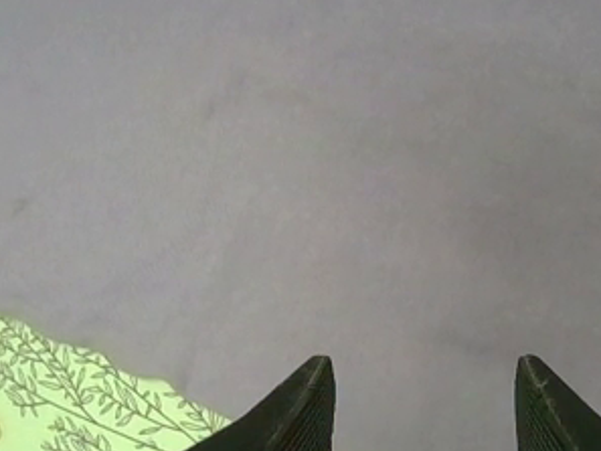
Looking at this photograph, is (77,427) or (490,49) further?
(77,427)

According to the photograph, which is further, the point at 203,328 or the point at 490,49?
the point at 203,328

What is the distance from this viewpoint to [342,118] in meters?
0.237

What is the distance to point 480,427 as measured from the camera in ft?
0.733

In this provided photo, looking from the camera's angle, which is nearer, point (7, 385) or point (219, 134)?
point (219, 134)

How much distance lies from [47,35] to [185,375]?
0.120 meters

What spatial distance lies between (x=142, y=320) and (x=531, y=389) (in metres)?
0.172

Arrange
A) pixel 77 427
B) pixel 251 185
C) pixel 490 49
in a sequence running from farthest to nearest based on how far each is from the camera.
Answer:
pixel 77 427, pixel 251 185, pixel 490 49

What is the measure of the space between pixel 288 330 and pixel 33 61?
124 mm

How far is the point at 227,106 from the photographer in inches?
9.93

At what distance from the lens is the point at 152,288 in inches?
10.53

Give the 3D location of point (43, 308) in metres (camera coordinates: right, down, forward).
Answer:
(-0.086, 0.029, 0.286)

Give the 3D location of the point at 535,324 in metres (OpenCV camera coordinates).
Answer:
(0.066, 0.028, 0.215)

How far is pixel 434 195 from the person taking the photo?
0.226 metres

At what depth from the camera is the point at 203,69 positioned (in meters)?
0.255

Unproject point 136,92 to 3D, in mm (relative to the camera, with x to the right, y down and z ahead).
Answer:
(-51, -42, 266)

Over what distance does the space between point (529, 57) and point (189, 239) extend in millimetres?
119

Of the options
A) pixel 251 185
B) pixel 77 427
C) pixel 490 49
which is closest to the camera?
pixel 490 49

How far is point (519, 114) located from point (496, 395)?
0.262ft

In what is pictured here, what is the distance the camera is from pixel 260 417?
11.2 centimetres

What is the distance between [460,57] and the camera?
0.221m

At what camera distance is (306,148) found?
242 mm

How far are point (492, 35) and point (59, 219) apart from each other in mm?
155
